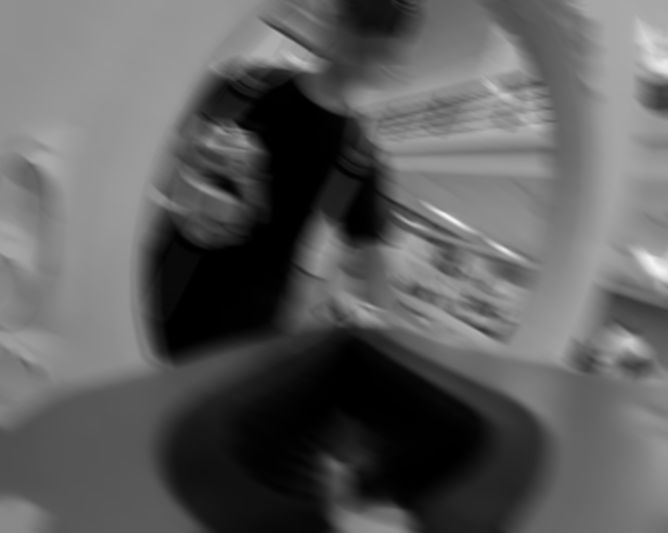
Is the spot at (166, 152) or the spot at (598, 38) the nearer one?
The spot at (166, 152).

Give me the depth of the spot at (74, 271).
16.5cm.

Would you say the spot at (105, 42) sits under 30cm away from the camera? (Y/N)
Y.

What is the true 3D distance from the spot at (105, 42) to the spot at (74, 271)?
14.3cm.

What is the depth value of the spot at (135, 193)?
16.9cm.

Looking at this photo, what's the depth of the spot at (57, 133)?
14.6cm.

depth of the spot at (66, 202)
14.9cm.

